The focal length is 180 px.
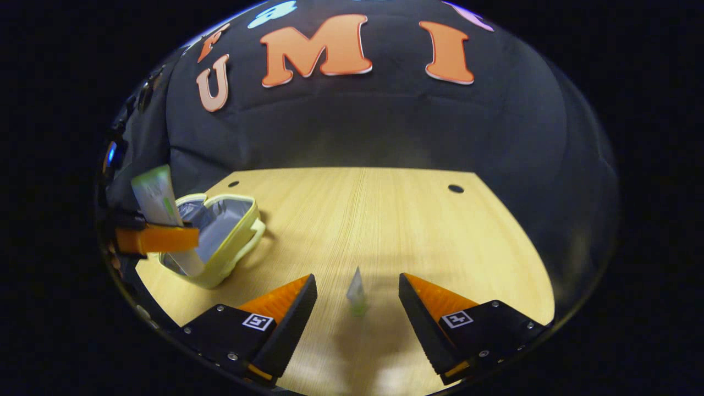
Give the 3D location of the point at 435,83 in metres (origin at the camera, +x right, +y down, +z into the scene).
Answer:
(0.247, -0.410, 0.370)

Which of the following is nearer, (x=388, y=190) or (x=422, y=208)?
(x=422, y=208)

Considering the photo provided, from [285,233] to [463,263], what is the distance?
38.8 centimetres

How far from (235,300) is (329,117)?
0.616 metres

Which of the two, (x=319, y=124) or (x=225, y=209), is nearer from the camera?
(x=225, y=209)

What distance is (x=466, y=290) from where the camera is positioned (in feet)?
0.721

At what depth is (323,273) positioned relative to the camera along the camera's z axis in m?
0.289

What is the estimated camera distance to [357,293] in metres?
0.250

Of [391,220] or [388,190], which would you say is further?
[388,190]

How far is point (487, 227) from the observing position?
338 mm

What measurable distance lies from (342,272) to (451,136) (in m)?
0.568

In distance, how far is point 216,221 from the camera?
416 mm

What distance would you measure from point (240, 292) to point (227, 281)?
0.153 feet

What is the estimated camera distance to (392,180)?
1.830 feet

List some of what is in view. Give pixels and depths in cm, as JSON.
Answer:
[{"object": "small green tube", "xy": [357, 291], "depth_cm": 25.5}]

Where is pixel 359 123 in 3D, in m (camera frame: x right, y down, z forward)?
(0.020, -0.294, 0.523)

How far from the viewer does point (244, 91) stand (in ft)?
1.419

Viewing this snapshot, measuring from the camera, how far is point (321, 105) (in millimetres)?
485
